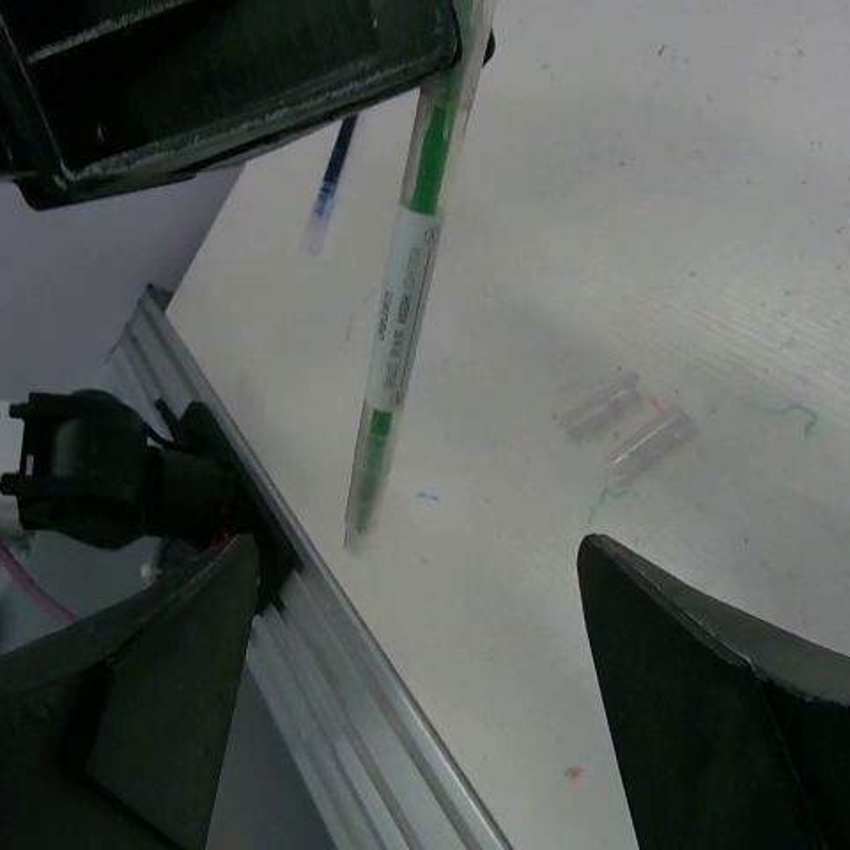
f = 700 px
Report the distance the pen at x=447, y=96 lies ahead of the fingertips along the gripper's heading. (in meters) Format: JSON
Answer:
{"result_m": 0.038}
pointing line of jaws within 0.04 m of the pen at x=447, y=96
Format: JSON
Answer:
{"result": false}
